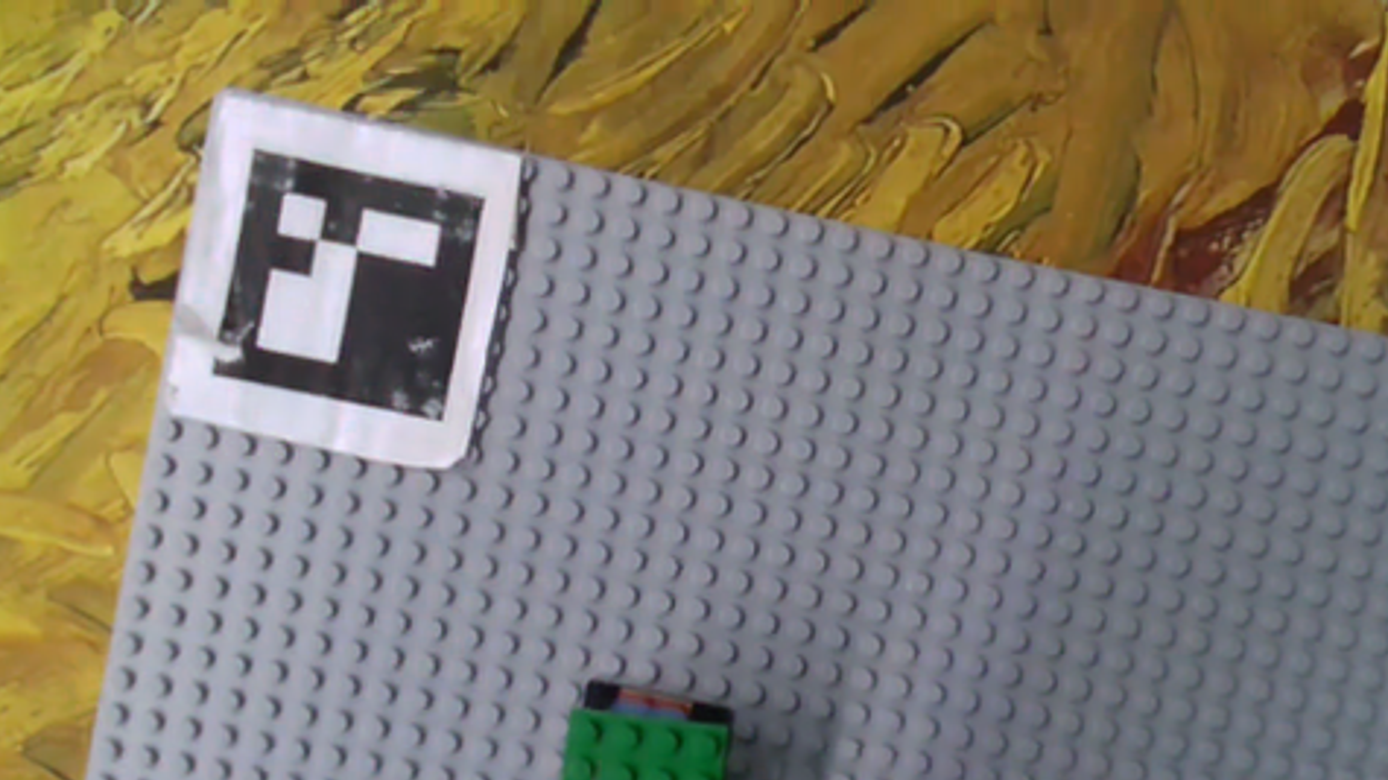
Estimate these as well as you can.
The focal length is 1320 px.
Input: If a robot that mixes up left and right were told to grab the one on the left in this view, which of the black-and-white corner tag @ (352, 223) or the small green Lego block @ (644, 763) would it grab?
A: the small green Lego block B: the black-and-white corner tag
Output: A
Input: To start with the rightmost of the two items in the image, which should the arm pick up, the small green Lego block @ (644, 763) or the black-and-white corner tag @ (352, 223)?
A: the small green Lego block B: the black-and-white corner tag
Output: A
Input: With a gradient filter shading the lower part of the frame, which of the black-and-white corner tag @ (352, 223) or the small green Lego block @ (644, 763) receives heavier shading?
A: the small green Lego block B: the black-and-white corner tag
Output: A
